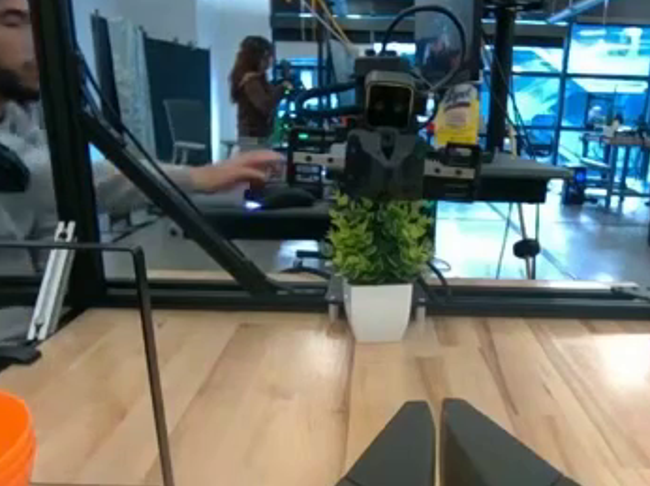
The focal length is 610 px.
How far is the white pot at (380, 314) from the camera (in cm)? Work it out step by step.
Physical size ≈ 6.9 cm
Opposite edges: (348, 313), (410, 313)
Size in the image = 410 − 348 = 62 px
Distance from the camera = focal length × physical size / size in the image = 610 × 6.9 / 62 = 67.9 cm
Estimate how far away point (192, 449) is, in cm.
46.6
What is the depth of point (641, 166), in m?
4.830
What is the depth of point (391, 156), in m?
0.563
